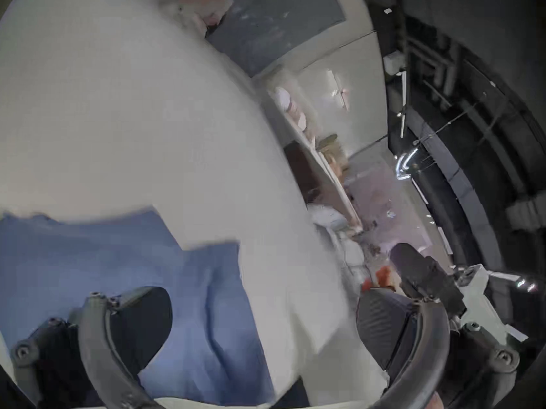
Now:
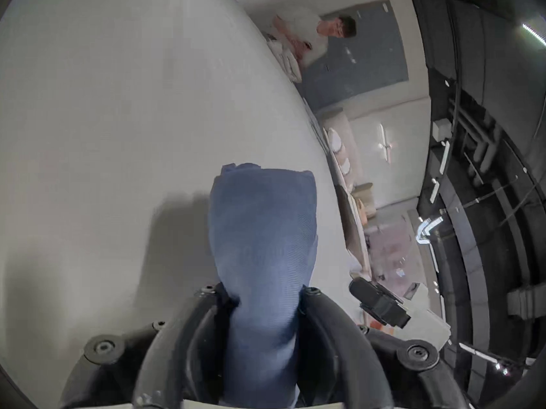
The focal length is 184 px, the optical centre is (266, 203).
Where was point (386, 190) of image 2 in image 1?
[352, 138]
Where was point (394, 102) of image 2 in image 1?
[337, 45]
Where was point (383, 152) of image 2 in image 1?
[339, 99]
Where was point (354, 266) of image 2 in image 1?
[336, 220]
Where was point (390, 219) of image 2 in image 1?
[365, 165]
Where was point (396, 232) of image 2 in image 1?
[375, 176]
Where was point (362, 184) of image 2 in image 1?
[326, 137]
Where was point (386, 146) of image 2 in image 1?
[340, 92]
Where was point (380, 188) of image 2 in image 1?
[346, 136]
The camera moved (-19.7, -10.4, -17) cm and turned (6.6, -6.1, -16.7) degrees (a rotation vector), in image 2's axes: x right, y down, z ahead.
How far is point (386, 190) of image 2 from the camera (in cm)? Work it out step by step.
Match in image 1: (352, 138)
Lens distortion: too large to triangulate
Estimated depth ≈ 458.8 cm
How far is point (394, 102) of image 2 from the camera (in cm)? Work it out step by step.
Match in image 1: (337, 45)
Lens distortion: too large to triangulate
Estimated depth ≈ 248.0 cm
